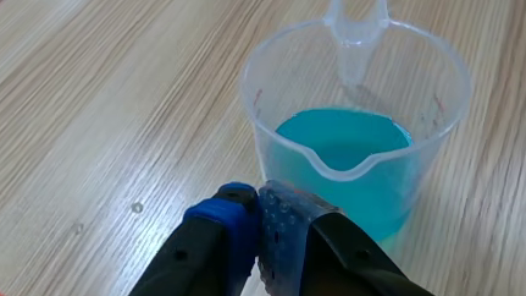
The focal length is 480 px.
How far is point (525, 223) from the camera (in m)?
0.25
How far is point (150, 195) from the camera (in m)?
0.28
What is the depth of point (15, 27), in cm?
39.5
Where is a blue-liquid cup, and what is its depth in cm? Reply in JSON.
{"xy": [355, 103], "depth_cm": 25.9}
